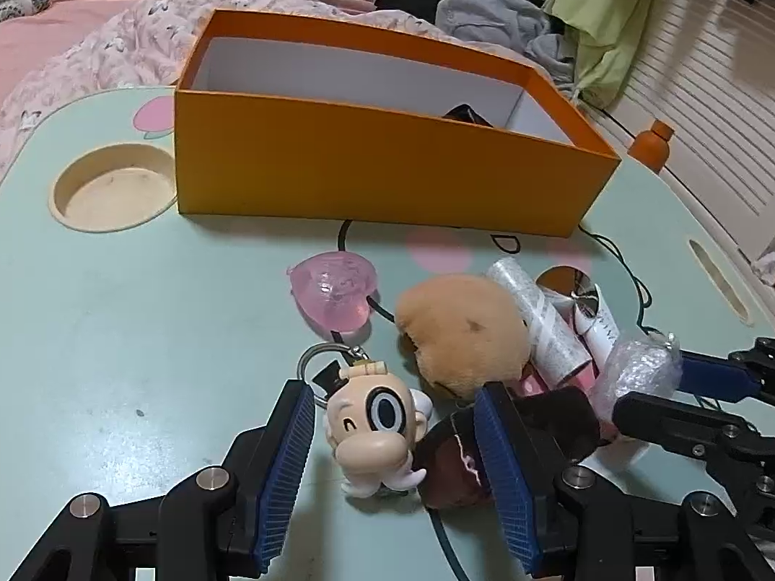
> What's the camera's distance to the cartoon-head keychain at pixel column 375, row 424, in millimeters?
120 mm
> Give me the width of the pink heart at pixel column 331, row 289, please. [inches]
1.4 in
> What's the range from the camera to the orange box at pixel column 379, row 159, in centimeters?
19.9 cm
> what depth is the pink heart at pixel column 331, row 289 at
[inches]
7.0 in
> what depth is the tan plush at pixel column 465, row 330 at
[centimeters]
15.9 cm
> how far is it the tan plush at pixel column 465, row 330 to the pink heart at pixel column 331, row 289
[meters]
0.057 m
